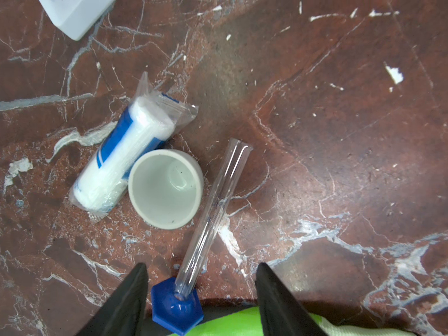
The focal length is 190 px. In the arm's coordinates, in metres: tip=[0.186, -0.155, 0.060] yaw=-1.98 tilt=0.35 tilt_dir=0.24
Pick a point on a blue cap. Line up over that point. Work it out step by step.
Blue cap: pixel (176, 308)
Spot straight below the gripper: (214, 222)
Offset right in the picture ≈ -0.023 m
Offset up in the picture ≈ -0.052 m
Picture right, in the arm's axes = (cos(yaw), sin(yaw)) = (cos(-1.98), sin(-1.98)) = (-0.398, -0.917)
Picture up, in the arm's axes = (-sin(yaw), cos(yaw)) = (0.917, -0.398)
Move = offset right · picture right + offset up · picture up = -0.023 · (-0.398, -0.917) + (-0.052) · (0.917, -0.398) = (-0.039, 0.042) m
Goal = tip + move = (0.186, -0.155) + (-0.039, 0.042) = (0.147, -0.113) m
Distance to move = √((-0.039)² + 0.042²) = 0.057 m
Lined up before the move (within 0.02 m)? 0.057 ≥ 0.02, so no
